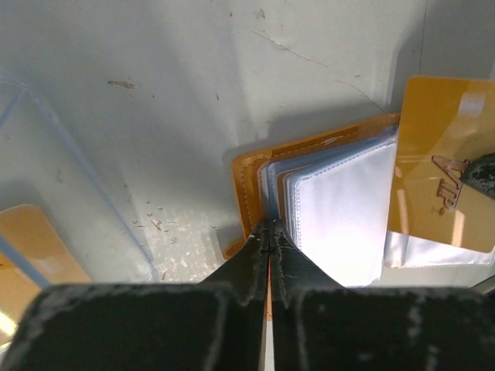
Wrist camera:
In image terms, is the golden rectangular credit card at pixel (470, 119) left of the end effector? No
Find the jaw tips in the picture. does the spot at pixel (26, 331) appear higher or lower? Lower
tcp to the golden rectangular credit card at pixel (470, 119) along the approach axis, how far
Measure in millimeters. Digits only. 28
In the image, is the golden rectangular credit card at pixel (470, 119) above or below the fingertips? Above
